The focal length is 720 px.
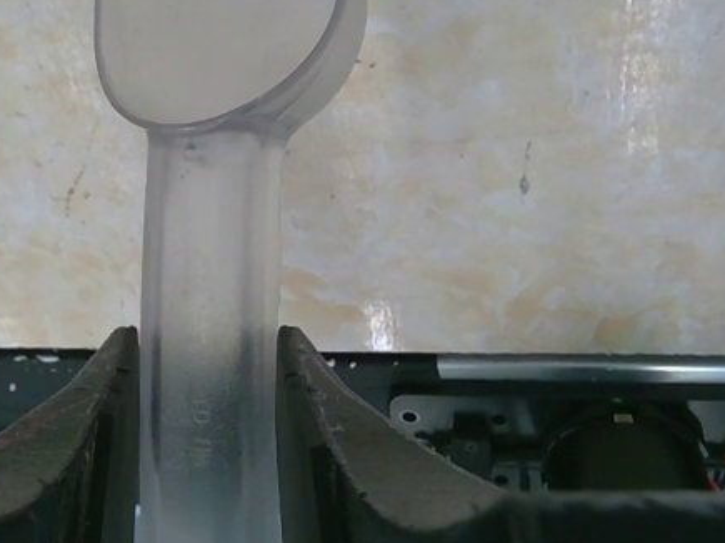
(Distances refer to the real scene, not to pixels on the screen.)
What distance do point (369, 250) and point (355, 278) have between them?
0.017 metres

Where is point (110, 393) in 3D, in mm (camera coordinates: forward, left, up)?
(97, 35, -17)

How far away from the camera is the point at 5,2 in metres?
0.267

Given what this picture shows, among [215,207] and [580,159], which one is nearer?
[215,207]

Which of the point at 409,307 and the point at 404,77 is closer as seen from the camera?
the point at 404,77

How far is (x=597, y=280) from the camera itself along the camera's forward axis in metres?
0.315

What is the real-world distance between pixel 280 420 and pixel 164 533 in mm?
33

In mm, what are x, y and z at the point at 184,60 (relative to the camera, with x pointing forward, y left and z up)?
(128, 33, 39)

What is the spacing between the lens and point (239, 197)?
0.130 m

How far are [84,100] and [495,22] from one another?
0.547ft

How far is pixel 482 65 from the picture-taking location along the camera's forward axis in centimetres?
26.7

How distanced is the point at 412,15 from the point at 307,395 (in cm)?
19.2

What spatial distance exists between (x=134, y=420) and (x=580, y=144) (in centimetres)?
22.3

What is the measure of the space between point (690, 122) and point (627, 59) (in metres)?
0.033

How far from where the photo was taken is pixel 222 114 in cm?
12.7

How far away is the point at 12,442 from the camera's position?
0.081m

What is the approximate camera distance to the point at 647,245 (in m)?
0.303

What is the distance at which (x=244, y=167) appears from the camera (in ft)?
0.427

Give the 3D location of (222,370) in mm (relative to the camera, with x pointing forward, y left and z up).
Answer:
(129, 25, -18)

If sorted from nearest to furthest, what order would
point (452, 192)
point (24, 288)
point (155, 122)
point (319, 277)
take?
point (155, 122)
point (452, 192)
point (319, 277)
point (24, 288)

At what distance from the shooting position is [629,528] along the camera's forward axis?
3.6 cm

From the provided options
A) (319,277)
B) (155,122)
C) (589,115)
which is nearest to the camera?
(155,122)

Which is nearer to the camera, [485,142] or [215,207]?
[215,207]
